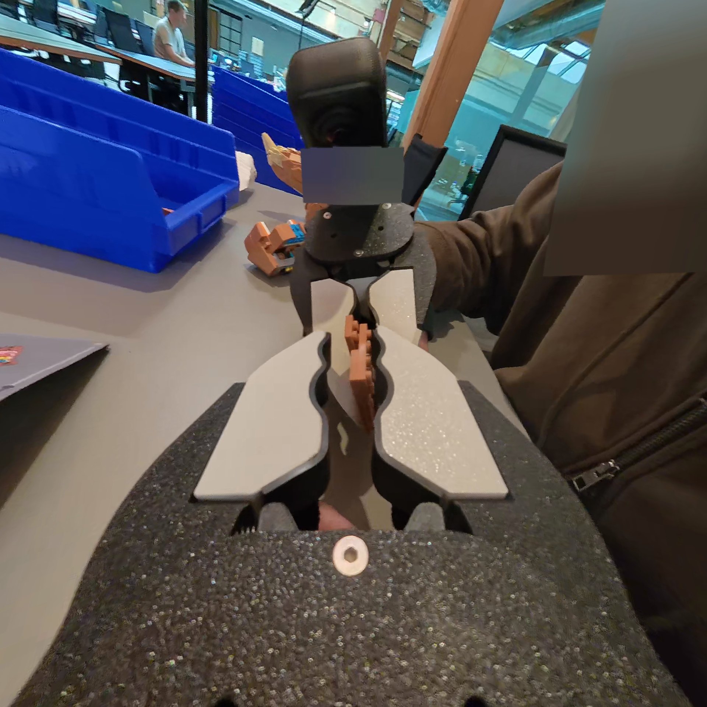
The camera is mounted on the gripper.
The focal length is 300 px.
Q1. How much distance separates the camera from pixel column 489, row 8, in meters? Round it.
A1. 1.21

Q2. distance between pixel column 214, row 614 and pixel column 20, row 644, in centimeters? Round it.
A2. 13

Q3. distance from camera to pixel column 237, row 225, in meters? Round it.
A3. 0.42

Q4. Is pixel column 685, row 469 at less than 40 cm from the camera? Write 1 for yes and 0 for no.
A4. 1

